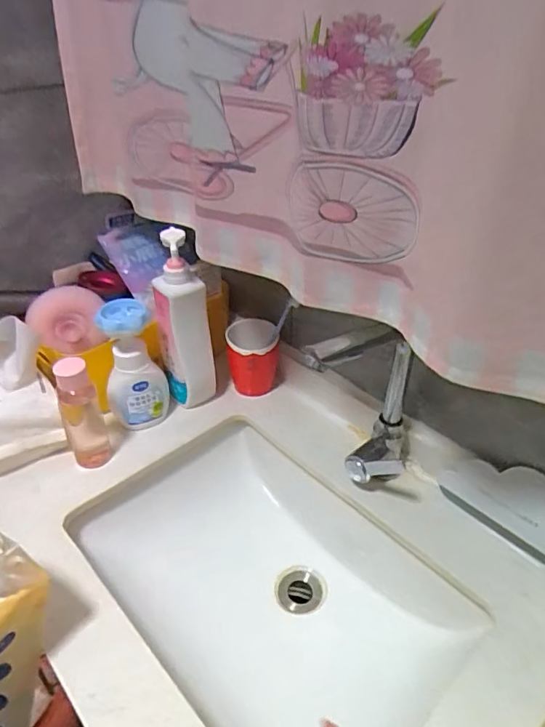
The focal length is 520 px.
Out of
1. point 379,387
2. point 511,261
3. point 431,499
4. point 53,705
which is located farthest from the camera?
point 53,705

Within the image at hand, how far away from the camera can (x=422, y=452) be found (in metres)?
0.698

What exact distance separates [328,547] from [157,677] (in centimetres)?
32.1

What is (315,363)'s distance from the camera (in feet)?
1.580

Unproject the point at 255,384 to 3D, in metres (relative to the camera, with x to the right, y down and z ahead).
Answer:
(-0.027, 0.034, 0.812)

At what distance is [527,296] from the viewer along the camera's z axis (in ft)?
1.179

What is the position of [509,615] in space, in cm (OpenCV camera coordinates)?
(25.6, 27.2, 56.0)

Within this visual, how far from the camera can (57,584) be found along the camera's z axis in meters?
0.556

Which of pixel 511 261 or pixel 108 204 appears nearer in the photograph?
pixel 511 261

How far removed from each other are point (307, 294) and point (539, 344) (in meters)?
0.221

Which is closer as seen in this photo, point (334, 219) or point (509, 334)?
point (509, 334)

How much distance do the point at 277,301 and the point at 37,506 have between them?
48.1cm

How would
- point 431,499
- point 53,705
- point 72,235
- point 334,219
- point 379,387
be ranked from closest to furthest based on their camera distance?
point 334,219 → point 431,499 → point 379,387 → point 72,235 → point 53,705

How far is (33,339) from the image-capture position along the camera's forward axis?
694 millimetres

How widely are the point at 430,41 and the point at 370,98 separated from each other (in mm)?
53

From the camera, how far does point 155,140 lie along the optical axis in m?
0.643

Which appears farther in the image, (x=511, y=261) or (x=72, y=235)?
(x=72, y=235)

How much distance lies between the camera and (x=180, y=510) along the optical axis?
2.487ft

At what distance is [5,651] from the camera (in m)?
0.495

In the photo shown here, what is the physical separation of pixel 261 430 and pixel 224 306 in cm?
23.0

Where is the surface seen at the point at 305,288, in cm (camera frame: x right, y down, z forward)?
(3.3, -7.4, 51.4)

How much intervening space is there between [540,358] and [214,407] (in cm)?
51.9

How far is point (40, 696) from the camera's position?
0.976 m
